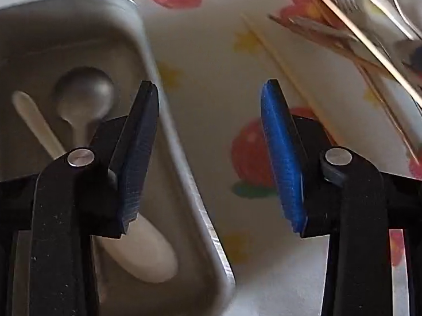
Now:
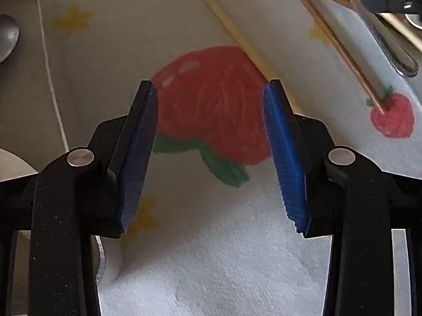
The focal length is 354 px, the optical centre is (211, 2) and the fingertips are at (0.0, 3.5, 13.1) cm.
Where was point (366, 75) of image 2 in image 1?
[406, 132]
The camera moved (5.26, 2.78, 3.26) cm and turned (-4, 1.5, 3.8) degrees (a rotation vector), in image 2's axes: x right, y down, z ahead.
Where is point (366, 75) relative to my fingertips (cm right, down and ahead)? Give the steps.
In image 1: (406, 132)
Lens distortion: too large to triangulate
Depth by eye ~ 21.4 cm
Right of the camera ~ 10.2 cm
Down from the camera ~ 4.8 cm
From the fingertips = (right, down, depth) - fingertips = (10.2, 4.8, 21.4) - (0.0, 3.5, 13.1) = (10.2, 1.3, 8.3) cm
Between the fingers? no
